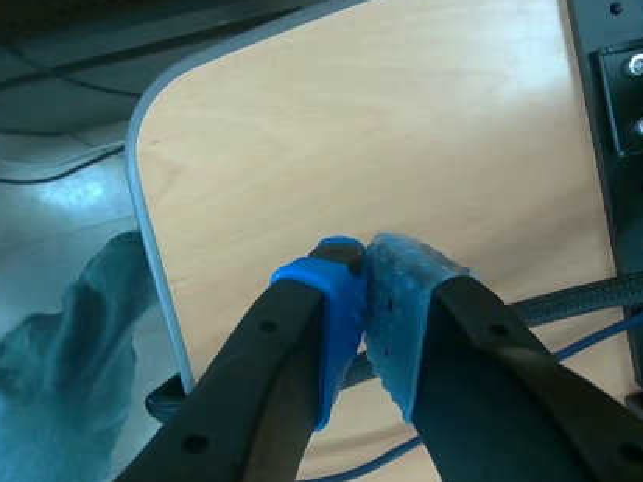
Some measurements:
(1) Report the depth value at the point at (77,95). Give it in mm. Just the number.
Solution: 681
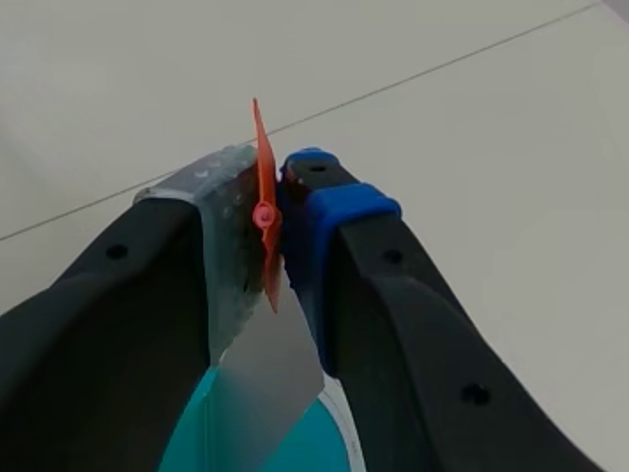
(2) Report the depth value at the point at (412,204). Give it in mm. Just the number.
Solution: 339
